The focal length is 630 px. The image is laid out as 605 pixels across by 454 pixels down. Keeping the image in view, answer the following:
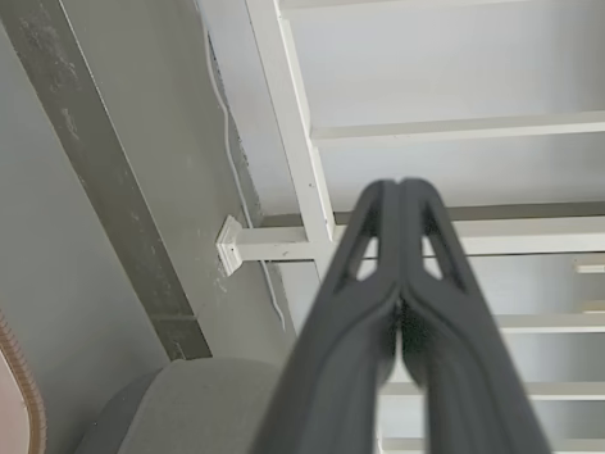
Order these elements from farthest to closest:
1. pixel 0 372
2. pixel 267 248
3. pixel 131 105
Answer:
pixel 267 248 → pixel 131 105 → pixel 0 372

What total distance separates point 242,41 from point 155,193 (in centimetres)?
32.5

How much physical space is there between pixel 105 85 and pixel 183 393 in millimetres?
355

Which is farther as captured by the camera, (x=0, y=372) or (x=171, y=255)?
(x=171, y=255)

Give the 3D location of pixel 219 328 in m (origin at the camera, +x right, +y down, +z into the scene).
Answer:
(-0.125, 0.156, 1.009)

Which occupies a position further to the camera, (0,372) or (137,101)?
(137,101)

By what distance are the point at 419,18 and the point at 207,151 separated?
39.5cm

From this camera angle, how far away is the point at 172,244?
33.91 inches

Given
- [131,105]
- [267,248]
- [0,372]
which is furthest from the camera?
[267,248]

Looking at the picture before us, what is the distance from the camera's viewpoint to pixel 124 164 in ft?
2.515

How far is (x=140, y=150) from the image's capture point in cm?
78.6

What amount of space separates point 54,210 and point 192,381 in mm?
250

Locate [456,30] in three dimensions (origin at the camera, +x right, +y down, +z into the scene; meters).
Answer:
(0.248, -0.318, 0.966)

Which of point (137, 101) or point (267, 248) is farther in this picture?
point (267, 248)

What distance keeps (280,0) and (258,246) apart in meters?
0.410

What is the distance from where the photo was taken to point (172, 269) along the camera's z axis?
875 millimetres

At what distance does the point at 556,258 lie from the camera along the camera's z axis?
1.115 meters

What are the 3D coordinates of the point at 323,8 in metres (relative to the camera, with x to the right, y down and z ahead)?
(0.025, -0.264, 0.736)

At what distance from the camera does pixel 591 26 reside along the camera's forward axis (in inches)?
36.04

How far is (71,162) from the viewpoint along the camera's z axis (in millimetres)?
771

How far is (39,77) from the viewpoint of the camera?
70.1cm

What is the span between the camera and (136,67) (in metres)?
0.782

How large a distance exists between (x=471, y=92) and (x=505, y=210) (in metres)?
0.253
